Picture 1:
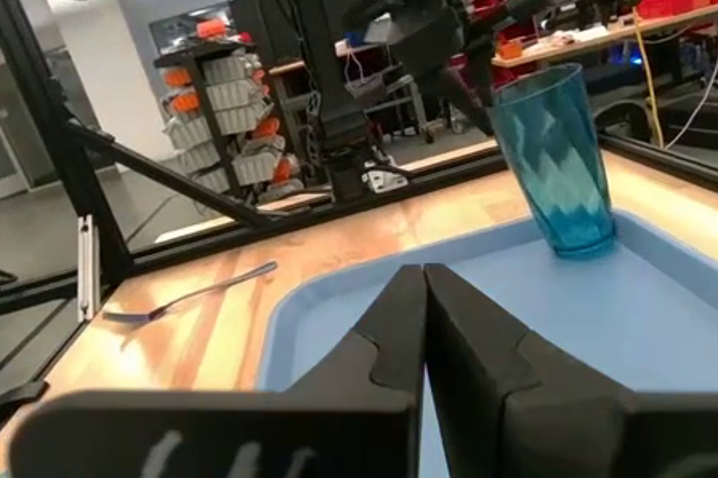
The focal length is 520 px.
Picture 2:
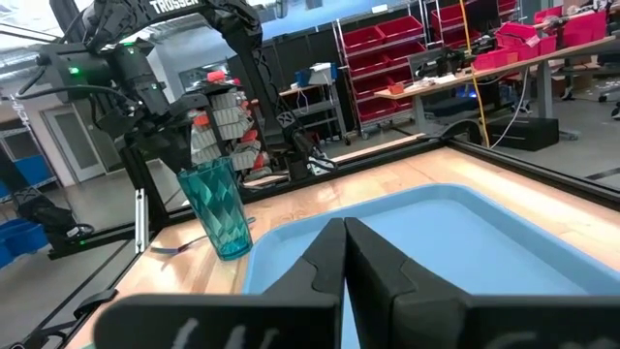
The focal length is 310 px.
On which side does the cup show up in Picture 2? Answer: Left
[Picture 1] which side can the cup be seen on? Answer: Right
